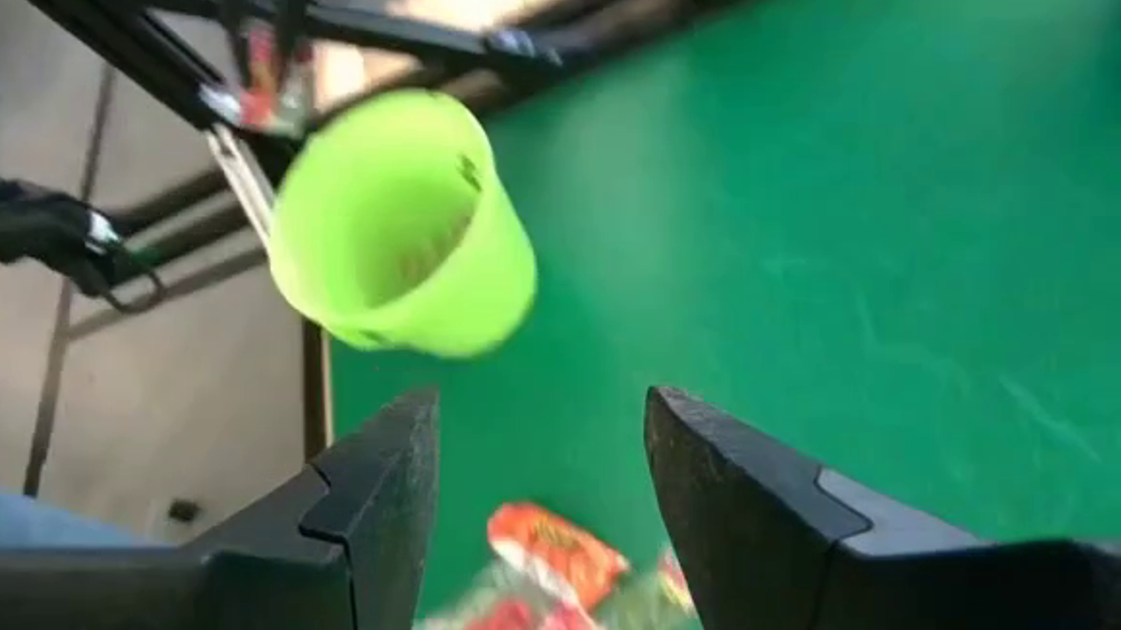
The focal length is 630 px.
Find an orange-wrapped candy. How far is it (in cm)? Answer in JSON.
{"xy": [565, 559], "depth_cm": 33.5}
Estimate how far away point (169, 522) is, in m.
1.552
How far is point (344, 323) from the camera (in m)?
0.326
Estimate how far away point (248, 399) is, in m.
1.607
